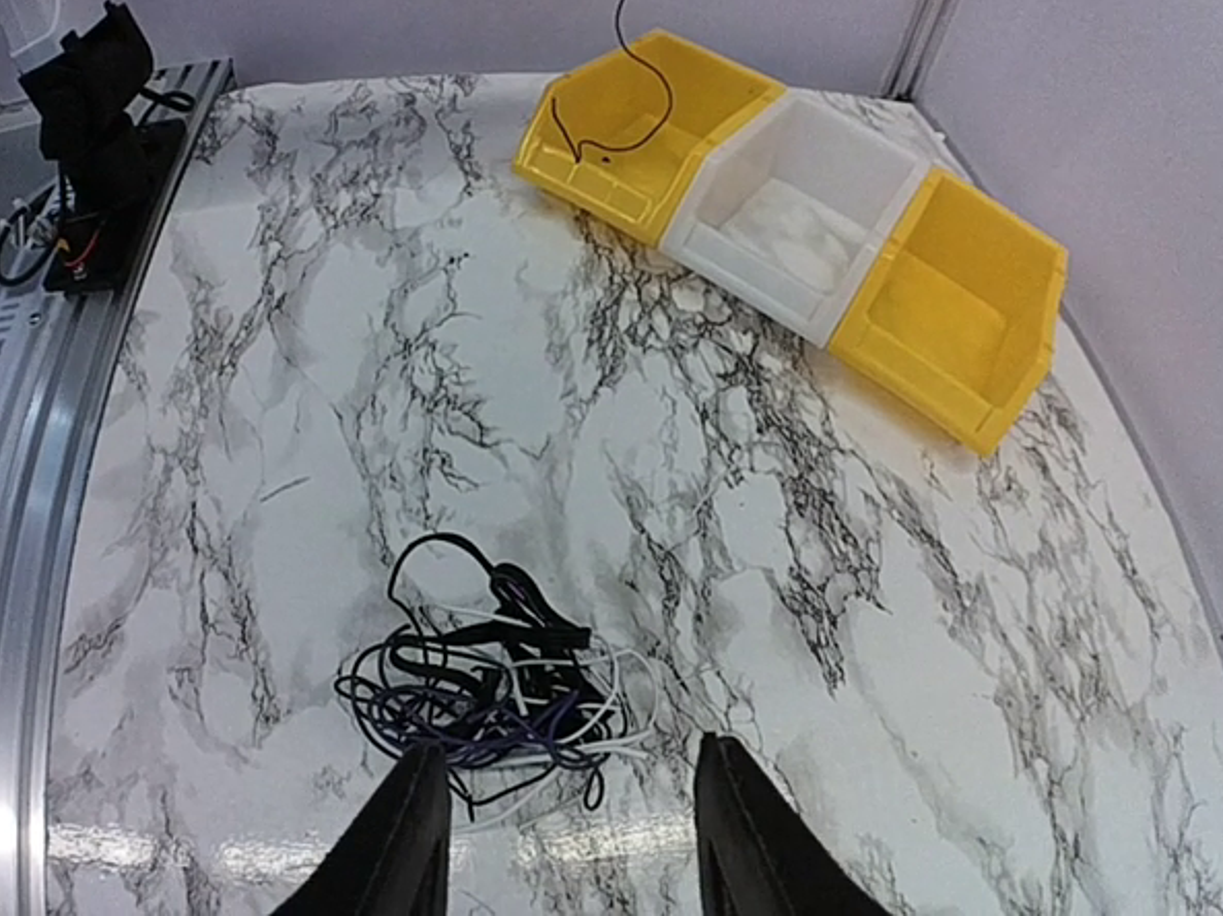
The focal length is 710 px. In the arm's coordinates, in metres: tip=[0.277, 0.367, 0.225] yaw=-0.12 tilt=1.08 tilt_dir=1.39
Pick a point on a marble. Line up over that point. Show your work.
Marble: at (386, 343)
Where the gripper would land: (515, 830)
Error right in the image ≈ -0.082 m
Error up in the image ≈ 0.258 m
Image right, in the arm's axes = (cos(yaw), sin(yaw)) = (cos(-0.12), sin(-0.12)) = (0.993, -0.120)
Image up, in the arm's axes = (-sin(yaw), cos(yaw)) = (0.120, 0.993)
Move = error right × image right + error up × image up = -0.082 × (0.993, -0.120) + 0.258 × (0.120, 0.993) = (-0.050, 0.266) m
New position = tip + move = (0.277, 0.367) + (-0.050, 0.266) = (0.227, 0.633) m
Length of the move = √((-0.050)² + 0.266²) = 0.271 m
Lined up to begin with (within 0.02 m)? 0.271 ≥ 0.02, so no
